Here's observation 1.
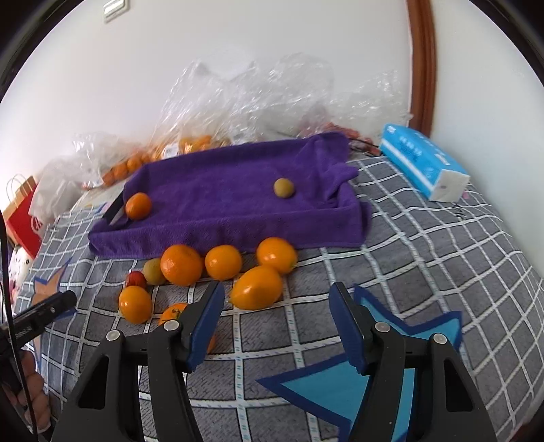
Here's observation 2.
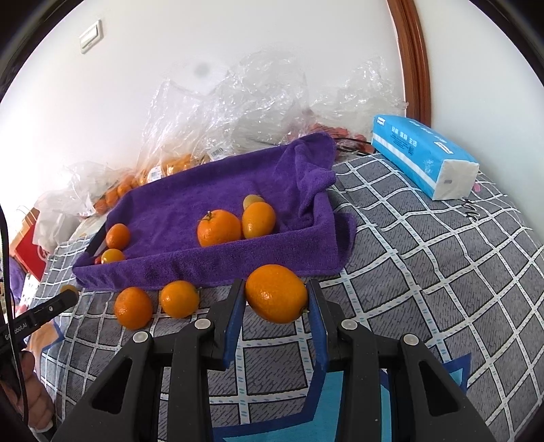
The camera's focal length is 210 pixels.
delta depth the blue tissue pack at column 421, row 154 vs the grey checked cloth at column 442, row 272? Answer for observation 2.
Approx. 2.3 in
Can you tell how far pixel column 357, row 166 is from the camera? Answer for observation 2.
Approx. 10.4 in
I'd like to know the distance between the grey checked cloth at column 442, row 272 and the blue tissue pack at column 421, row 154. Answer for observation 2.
Approx. 5.4 in
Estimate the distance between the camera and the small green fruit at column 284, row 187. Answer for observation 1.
Approx. 9.8 in
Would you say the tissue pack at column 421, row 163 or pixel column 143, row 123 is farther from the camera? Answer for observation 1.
Pixel column 143, row 123
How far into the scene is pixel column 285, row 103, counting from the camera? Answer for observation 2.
Approx. 10.9 in
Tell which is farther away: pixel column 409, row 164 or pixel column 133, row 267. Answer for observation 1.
Pixel column 409, row 164
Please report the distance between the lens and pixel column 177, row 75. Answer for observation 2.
Approx. 13.3 in
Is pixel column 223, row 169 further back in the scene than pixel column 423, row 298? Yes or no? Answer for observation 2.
Yes
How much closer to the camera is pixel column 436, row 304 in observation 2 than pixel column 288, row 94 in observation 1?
7.5 in
